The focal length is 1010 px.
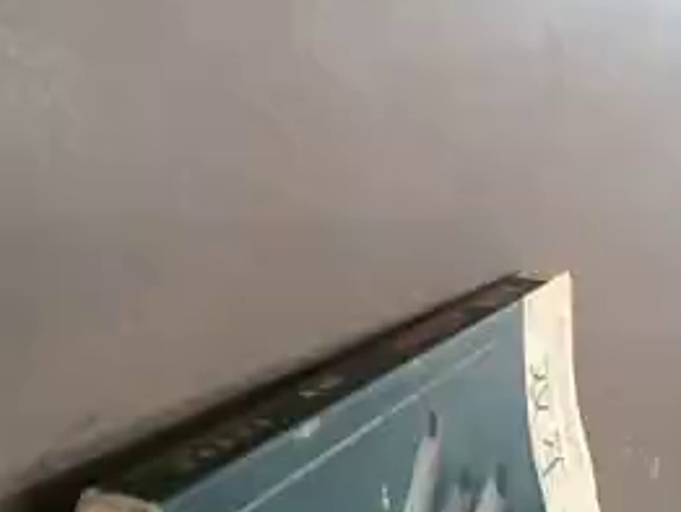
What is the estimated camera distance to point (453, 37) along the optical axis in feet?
0.934

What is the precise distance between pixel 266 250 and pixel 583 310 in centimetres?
19.2

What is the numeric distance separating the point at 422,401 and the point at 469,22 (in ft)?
0.444

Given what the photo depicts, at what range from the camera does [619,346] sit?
1.303 ft

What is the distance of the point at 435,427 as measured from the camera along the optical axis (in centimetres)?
20.6

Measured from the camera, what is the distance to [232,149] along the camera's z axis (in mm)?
196

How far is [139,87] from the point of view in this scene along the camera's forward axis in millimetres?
175

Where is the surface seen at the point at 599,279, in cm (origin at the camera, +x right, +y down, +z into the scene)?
(9.8, 0.9, 38.0)

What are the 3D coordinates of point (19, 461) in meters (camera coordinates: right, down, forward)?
(-0.047, 0.030, 0.146)

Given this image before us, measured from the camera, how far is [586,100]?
382mm

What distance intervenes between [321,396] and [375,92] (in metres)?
0.097

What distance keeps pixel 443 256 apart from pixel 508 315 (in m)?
0.026

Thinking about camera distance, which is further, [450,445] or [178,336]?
[450,445]

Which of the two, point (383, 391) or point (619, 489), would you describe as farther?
point (619, 489)

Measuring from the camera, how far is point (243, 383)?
0.192m

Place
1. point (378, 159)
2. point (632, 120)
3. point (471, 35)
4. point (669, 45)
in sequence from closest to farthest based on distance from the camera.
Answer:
point (378, 159) < point (471, 35) < point (632, 120) < point (669, 45)

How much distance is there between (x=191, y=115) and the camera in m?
0.186

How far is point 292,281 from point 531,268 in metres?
0.134

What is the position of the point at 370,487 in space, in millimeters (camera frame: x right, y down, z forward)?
(5, 41, 175)

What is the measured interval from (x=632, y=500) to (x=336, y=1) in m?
0.260

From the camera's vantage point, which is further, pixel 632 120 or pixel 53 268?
pixel 632 120

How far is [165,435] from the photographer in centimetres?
17.2

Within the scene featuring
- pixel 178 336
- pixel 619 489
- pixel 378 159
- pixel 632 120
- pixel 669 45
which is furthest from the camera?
pixel 669 45
